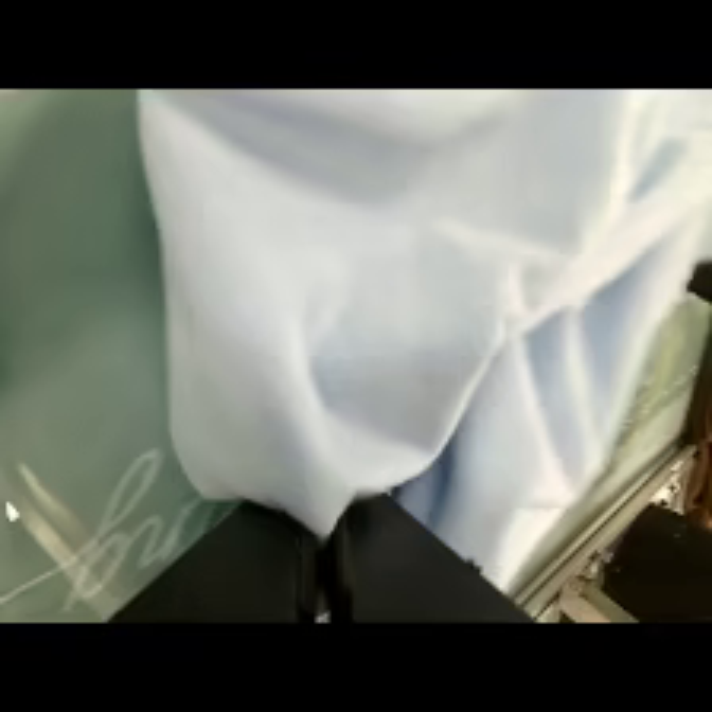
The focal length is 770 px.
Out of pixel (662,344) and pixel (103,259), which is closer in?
pixel (103,259)
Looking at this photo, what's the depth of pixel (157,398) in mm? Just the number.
203
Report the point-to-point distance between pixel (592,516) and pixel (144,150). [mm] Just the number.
454
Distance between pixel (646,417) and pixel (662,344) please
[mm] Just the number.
61
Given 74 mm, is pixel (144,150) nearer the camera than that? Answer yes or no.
no
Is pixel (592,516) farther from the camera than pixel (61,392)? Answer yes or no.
yes
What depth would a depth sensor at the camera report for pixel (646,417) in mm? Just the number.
563
